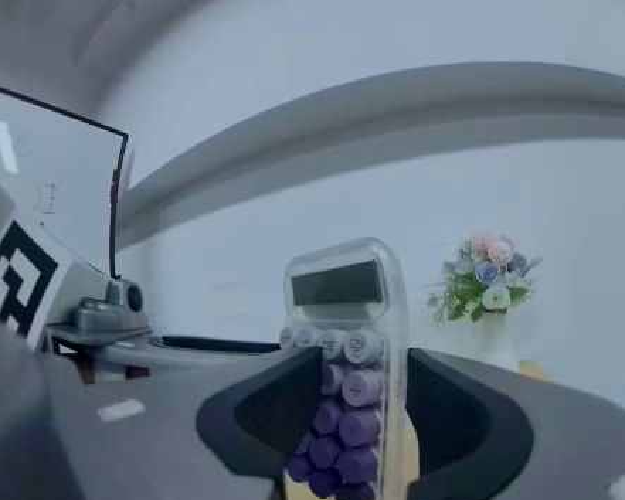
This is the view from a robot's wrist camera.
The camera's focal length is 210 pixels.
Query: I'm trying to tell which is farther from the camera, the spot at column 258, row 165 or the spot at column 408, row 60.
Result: spot at column 258, row 165
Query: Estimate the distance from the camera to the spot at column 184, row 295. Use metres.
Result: 0.776
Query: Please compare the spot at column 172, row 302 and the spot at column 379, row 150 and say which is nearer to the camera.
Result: spot at column 379, row 150
